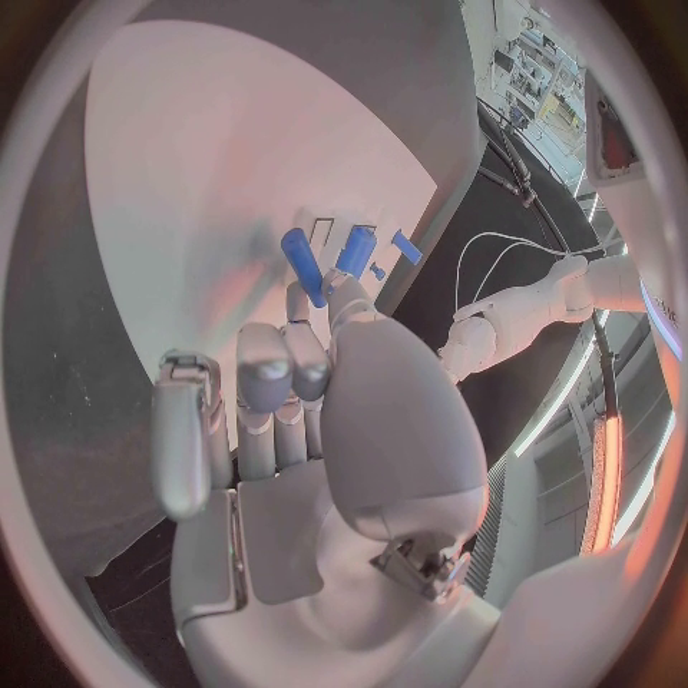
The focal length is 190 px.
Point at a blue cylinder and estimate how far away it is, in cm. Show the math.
Location: (354, 257)
Opposite edges: (345, 245), (369, 256)
Span in pixels = sqrt((369 - 345)^2 + (256 - 245)^2) = 26 px
True span: about 2.1 cm
Depth = focal length * true span / span in pixels = 190 * 2.1 / 26 = 15.3 cm
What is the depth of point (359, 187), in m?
0.136
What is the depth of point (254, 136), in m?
0.062
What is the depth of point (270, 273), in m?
0.126
